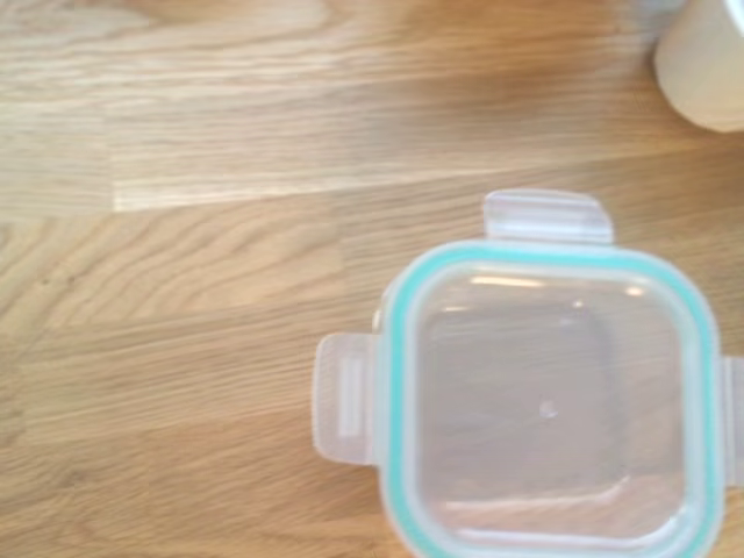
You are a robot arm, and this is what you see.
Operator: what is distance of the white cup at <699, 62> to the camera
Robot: About 31.4 centimeters.
